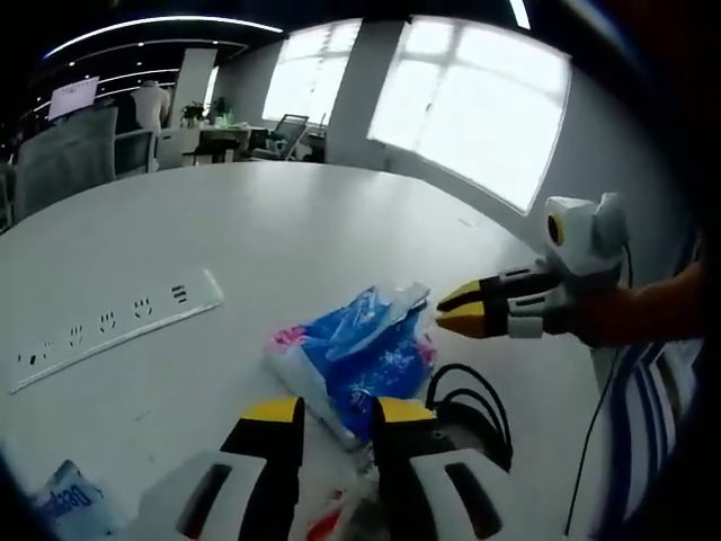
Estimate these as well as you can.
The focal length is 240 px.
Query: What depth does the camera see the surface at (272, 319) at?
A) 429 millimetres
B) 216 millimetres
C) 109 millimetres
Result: B
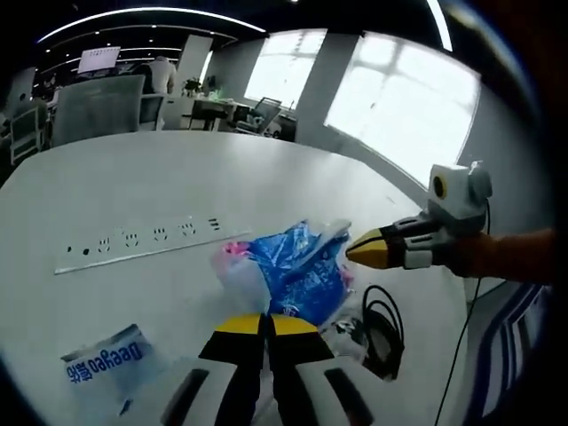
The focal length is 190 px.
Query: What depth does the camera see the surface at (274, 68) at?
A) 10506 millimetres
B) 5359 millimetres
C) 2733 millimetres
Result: C
